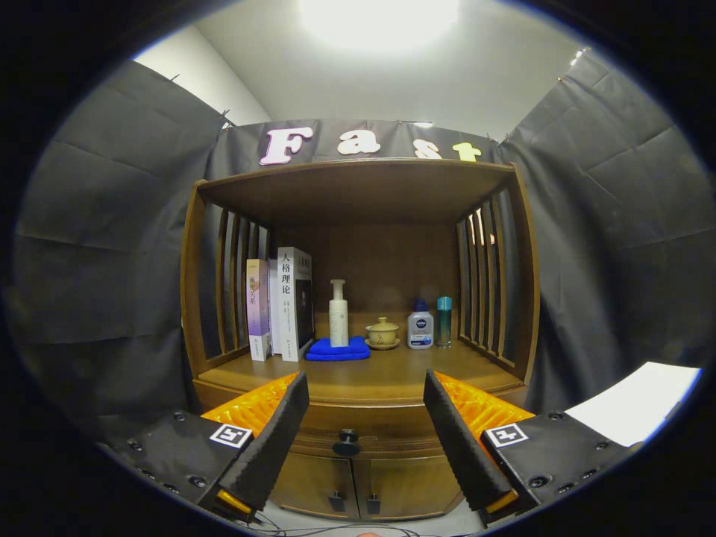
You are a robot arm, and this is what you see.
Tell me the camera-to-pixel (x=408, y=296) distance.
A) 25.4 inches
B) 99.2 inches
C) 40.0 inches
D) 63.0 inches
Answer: A
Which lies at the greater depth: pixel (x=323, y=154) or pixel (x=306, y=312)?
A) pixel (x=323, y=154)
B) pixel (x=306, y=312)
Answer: A
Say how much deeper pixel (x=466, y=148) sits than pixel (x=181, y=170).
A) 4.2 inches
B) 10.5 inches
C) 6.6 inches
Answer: B
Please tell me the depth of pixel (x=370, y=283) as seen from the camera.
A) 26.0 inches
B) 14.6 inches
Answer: A
